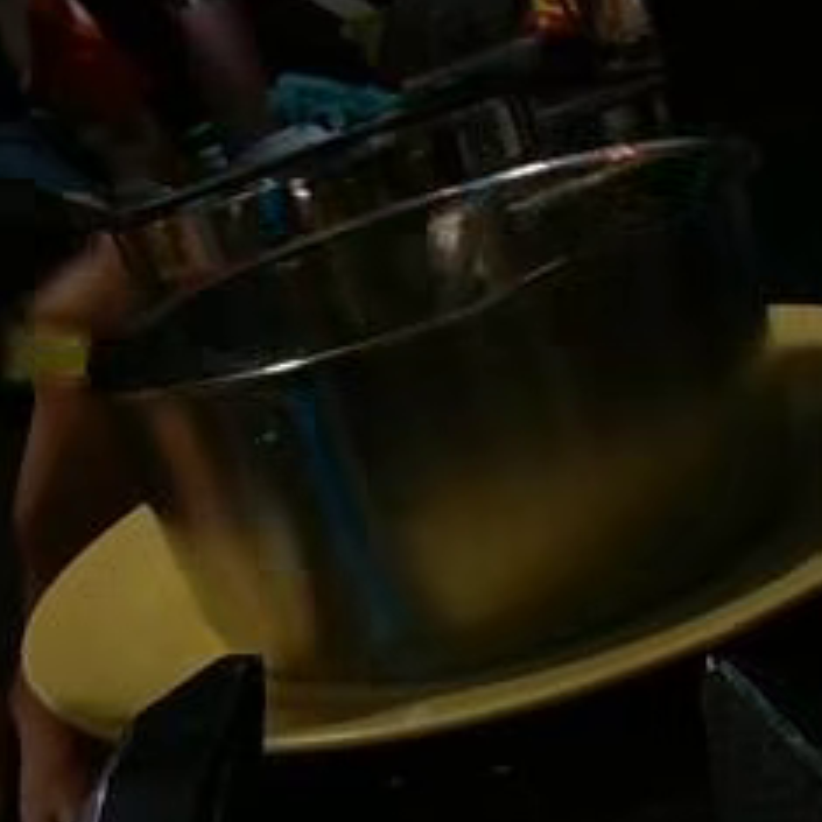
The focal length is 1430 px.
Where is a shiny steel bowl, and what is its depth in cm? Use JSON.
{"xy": [445, 435], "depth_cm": 23.9}
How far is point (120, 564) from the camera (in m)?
0.323
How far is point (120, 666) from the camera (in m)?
0.274
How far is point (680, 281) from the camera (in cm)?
24.5
